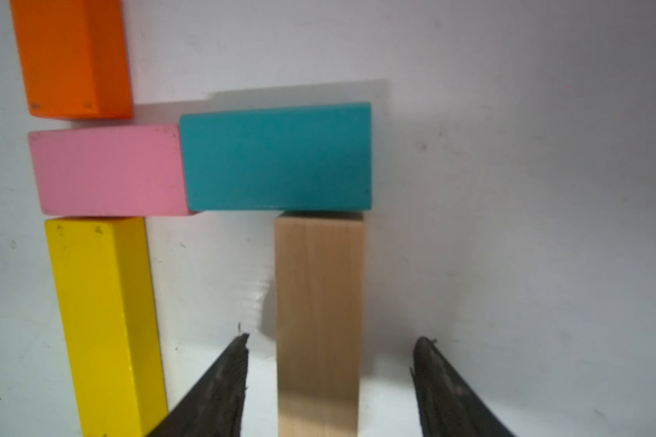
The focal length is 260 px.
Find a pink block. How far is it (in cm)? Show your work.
Location: (111, 170)
Opposite edges: (107, 127), (111, 215)
Size in the image = √((111 − 107)² + (215 − 127)²) = 88 px
Physical size ≈ 2.9 cm
Depth = focal length × physical size / size in the image = 260 × 2.9 / 88 = 8.6 cm
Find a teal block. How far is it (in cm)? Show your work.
Location: (286, 158)
Opposite edges: (184, 168), (371, 155)
Size in the image = √((371 − 184)² + (168 − 155)²) = 187 px
Physical size ≈ 5.9 cm
Depth = focal length × physical size / size in the image = 260 × 5.9 / 187 = 8.2 cm
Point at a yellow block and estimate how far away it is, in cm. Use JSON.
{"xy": [98, 249], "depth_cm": 9.5}
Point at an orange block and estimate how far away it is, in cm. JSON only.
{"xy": [65, 8], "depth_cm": 8.0}
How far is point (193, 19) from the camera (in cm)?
8.5
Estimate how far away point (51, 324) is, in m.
0.117
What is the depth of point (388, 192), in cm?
8.8
